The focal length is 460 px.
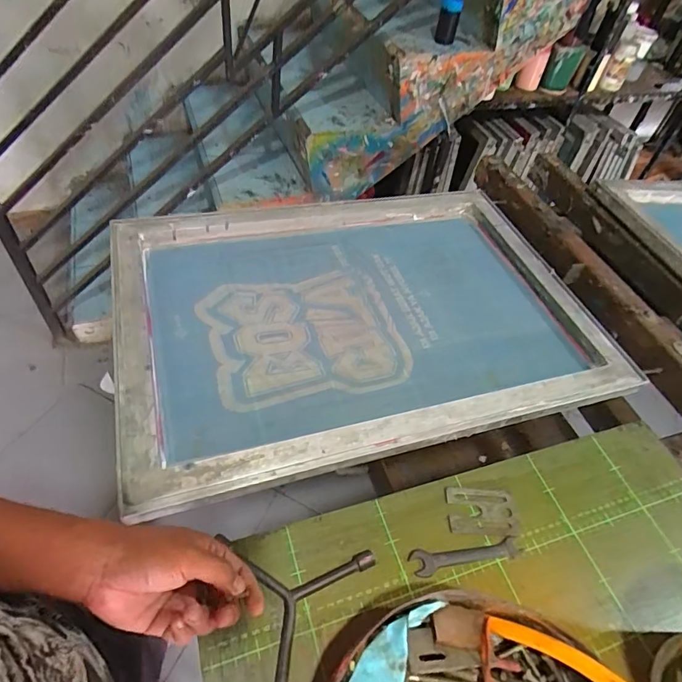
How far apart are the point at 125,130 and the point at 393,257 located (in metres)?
1.633

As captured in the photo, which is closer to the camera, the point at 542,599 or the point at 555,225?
the point at 542,599

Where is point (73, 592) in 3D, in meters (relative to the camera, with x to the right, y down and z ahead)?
(-0.192, 0.180, 0.331)

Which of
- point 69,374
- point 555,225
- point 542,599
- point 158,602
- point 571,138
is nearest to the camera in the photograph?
point 158,602

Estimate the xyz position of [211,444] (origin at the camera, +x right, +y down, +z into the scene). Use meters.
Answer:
(-0.145, 0.116, 0.519)

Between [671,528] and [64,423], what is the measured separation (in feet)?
5.673

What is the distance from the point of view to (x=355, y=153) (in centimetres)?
143.3

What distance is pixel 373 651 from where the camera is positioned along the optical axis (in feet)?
1.293

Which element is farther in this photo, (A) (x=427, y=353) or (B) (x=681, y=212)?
(B) (x=681, y=212)

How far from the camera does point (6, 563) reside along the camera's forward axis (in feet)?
1.059

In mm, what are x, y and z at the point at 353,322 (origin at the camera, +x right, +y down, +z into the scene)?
(18, -27, 673)

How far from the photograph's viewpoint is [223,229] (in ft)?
2.408

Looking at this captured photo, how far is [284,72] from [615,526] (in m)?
1.584

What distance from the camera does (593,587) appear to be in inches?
18.93

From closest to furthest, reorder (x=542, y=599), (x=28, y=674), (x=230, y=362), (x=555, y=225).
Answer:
1. (x=28, y=674)
2. (x=542, y=599)
3. (x=230, y=362)
4. (x=555, y=225)

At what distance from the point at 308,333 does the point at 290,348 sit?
37 millimetres

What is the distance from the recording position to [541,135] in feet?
5.964

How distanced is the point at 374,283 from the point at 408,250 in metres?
0.090

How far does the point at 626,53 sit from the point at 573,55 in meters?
0.248

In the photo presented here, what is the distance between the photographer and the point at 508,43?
4.392 feet

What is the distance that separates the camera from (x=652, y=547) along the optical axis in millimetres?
515

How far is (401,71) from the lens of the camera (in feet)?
4.314

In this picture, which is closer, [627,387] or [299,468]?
[299,468]
